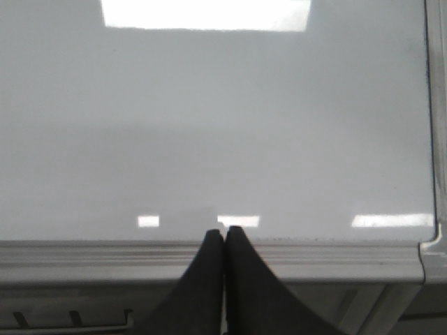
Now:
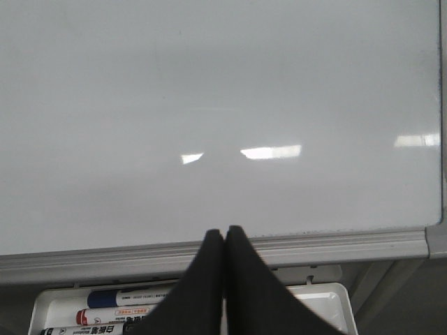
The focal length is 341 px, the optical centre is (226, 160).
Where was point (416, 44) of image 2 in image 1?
[402, 32]
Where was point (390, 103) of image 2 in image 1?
[375, 92]
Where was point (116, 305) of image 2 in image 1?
out of view
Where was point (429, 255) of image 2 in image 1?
[424, 279]
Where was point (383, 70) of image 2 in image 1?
[367, 55]
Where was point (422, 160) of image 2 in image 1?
[411, 160]
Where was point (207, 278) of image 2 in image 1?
on the gripper
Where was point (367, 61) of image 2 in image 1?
[350, 42]
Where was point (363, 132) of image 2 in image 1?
[346, 121]
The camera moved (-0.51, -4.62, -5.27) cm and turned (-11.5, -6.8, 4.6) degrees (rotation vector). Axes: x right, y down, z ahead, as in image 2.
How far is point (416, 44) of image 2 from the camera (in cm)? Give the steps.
Match in image 1: (402, 32)
Lens distortion: small
With the camera's turn undone = (402, 32) rotated by (11.5, 6.8, -4.6) degrees = (465, -87)
Disparity in y = -87 − 44 = -131 px
Pixels from centre = -87 − 160 = -247 px
Depth = (focal length × move down − pixels from centre × move ahead) ÷ disparity = (341 × (-4.62) − (-247) × (-5.27)) ÷ (-131) = (-1575.42 − 1301.69) ÷ (-131) = -2877.11 ÷ (-131) = 22.0 cm
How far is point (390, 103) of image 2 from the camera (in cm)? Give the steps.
Match in image 1: (375, 92)
Lens distortion: small
With the camera's turn undone = (375, 92) rotated by (11.5, 6.8, -4.6) degrees = (429, -6)
Disparity in y = -6 − 103 = -109 px
Pixels from centre = -6 − 160 = -166 px
Depth = (focal length × move down − pixels from centre × move ahead) ÷ disparity = (341 × (-4.62) − (-166) × (-5.27)) ÷ (-109) = (-1575.42 − 874.82) ÷ (-109) = -2450.24 ÷ (-109) = 22.5 cm
